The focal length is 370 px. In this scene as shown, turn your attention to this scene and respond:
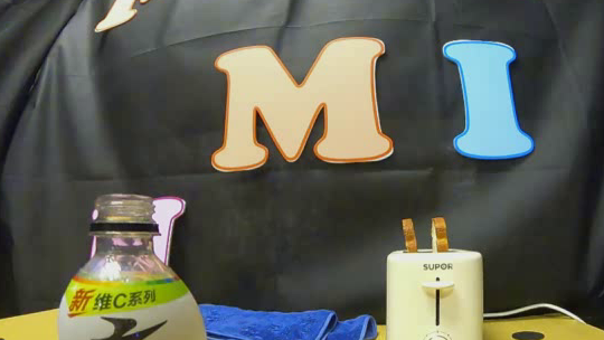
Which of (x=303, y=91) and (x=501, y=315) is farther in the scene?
(x=303, y=91)

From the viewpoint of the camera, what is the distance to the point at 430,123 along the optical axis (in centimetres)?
56.9

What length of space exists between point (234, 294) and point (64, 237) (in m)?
0.483

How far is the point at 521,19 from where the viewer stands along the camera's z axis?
55.8 cm

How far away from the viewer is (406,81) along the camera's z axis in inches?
23.48

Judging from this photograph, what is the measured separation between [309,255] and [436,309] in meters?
0.306

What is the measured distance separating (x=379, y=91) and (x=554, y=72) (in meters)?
0.331

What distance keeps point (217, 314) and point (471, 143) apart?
504mm

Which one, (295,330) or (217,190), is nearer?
(295,330)

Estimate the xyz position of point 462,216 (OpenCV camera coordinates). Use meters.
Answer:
(0.254, 0.078, 0.523)

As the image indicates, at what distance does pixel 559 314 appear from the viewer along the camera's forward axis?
431 mm

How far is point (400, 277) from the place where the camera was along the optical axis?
1.105ft

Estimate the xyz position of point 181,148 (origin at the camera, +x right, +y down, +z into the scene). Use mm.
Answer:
(-247, -58, 708)

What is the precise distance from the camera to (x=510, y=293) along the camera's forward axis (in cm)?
46.8

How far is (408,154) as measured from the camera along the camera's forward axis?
0.569m

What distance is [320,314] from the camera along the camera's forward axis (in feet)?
1.540

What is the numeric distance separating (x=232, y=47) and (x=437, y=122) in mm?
464

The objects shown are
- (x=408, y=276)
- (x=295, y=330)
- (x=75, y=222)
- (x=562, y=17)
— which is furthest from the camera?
(x=75, y=222)

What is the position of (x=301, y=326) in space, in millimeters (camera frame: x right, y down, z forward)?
(-7, 237, 442)

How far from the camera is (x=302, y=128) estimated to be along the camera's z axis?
0.626 m

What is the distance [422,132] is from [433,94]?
83 millimetres

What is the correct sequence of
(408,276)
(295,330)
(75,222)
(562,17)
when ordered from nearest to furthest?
1. (408,276)
2. (295,330)
3. (562,17)
4. (75,222)

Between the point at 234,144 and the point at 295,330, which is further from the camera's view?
the point at 234,144
